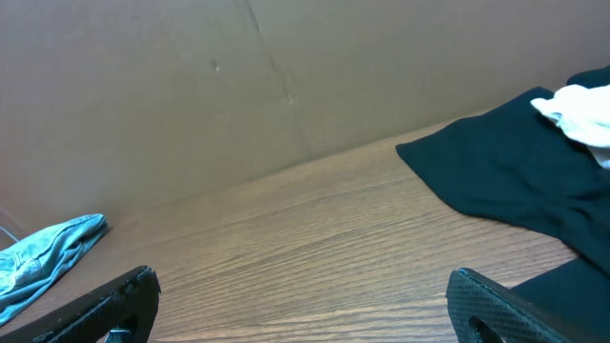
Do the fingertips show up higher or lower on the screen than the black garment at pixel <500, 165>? The fingertips are lower in the 2D image.
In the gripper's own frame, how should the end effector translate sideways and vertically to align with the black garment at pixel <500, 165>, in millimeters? Shift 254 millimeters right and 88 millimeters down.
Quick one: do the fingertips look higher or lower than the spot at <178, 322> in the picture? The fingertips are higher in the picture.
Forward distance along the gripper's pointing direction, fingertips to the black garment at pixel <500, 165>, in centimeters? 29.3 centimeters forward.
